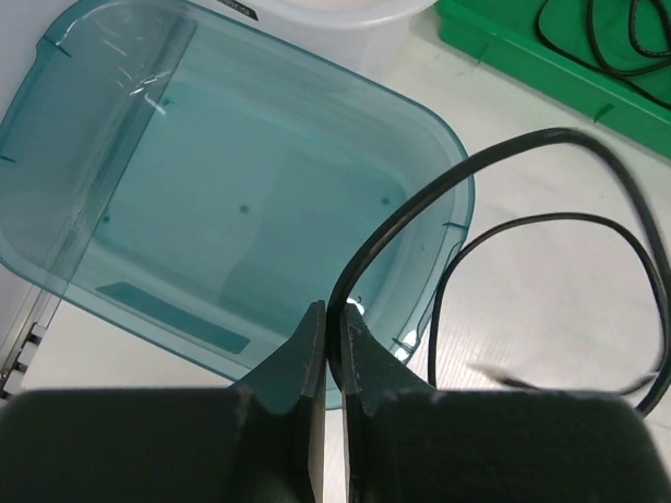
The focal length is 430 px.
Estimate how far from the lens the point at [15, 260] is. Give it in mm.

Around 325 mm.

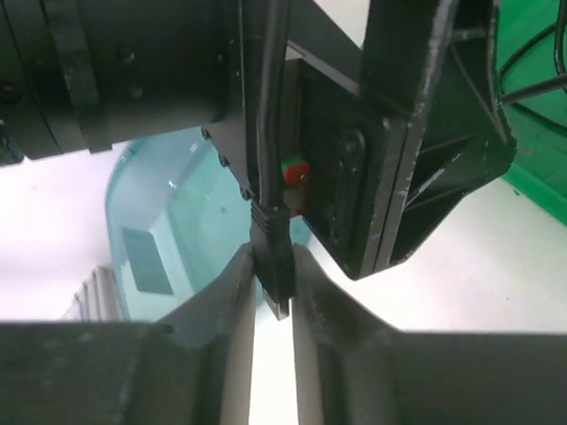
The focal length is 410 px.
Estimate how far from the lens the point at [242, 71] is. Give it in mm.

Around 104 mm.

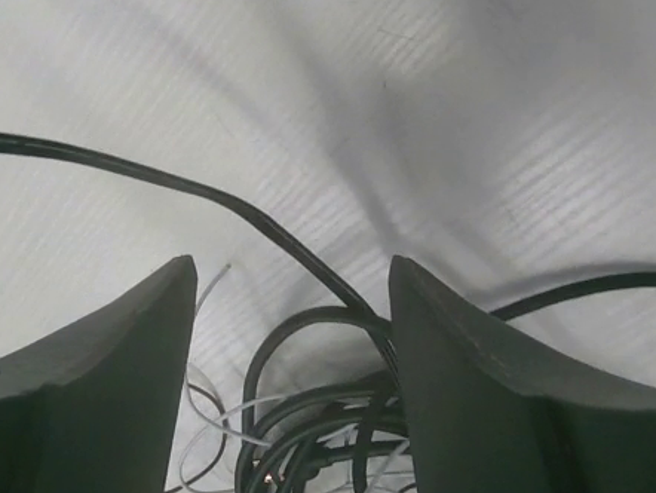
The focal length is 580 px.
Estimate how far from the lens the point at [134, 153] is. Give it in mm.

Around 222 mm.

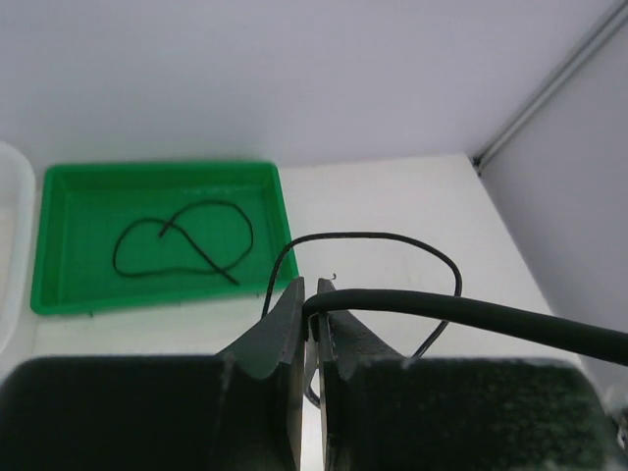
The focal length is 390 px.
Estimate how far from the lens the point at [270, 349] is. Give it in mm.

Around 80 mm.

